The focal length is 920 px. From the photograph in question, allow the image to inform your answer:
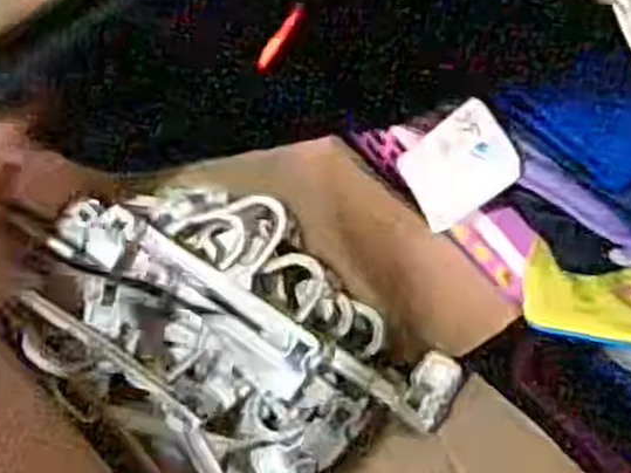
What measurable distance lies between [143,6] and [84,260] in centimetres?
25.9

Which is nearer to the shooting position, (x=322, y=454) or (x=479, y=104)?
(x=479, y=104)

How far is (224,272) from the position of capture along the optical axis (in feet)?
2.707

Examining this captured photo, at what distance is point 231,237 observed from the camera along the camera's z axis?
35.29 inches

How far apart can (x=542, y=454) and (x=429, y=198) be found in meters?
0.288

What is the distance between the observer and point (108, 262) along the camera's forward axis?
0.836m

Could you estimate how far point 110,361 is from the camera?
81.9cm

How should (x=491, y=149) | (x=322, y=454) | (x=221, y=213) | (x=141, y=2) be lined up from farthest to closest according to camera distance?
(x=221, y=213), (x=322, y=454), (x=141, y=2), (x=491, y=149)

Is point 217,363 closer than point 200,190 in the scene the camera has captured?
Yes

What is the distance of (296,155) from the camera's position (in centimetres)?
95.2

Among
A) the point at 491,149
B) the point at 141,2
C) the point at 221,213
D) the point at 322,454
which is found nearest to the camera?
the point at 491,149

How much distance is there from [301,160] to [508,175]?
44.1 centimetres

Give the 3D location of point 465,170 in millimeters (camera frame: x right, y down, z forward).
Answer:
(86, -38, 543)

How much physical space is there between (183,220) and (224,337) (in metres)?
0.125

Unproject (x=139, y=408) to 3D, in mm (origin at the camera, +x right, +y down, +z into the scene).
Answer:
(-163, 159, 848)

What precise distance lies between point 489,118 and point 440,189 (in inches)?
2.03

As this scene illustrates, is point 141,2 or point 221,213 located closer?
point 141,2

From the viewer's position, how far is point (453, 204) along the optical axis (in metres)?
0.551

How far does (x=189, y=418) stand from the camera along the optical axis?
791 mm

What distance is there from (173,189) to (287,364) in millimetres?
233

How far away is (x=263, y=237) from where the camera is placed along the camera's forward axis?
87.2cm

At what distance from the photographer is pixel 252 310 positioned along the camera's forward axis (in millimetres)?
813

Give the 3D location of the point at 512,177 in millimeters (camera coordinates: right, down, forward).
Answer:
(109, -33, 526)
